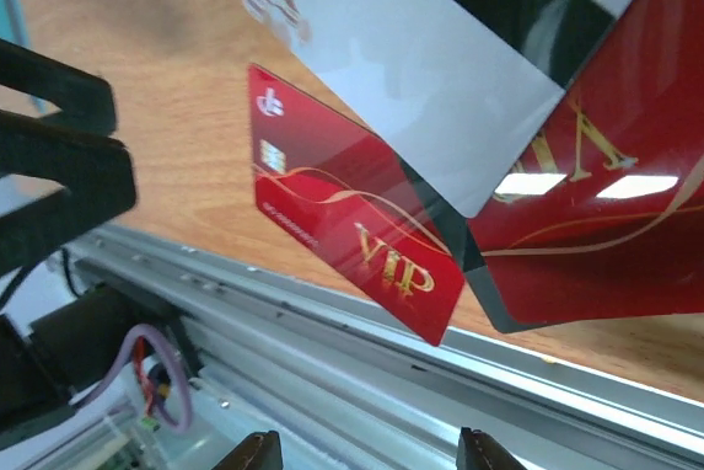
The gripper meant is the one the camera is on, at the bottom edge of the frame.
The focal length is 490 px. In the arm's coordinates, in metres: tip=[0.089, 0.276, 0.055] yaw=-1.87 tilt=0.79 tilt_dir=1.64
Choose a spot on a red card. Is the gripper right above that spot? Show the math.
Red card: pixel (333, 185)
Where the gripper would land: (498, 332)
Error right in the image: about -0.058 m
Error up in the image: about 0.019 m
Image right, in the arm's axes = (cos(yaw), sin(yaw)) = (cos(-1.87), sin(-1.87)) = (-0.295, -0.956)
Image up, in the arm's axes = (-sin(yaw), cos(yaw)) = (0.956, -0.295)
Move = error right * image right + error up * image up = -0.058 * (-0.295, -0.956) + 0.019 * (0.956, -0.295) = (0.035, 0.050) m
Target = tip + move = (0.089, 0.276) + (0.035, 0.050) = (0.124, 0.326) m
Length of the move = sqrt(0.035^2 + 0.050^2) = 0.061 m
Lined up (within 0.02 m)? 0.061 >= 0.02, so no
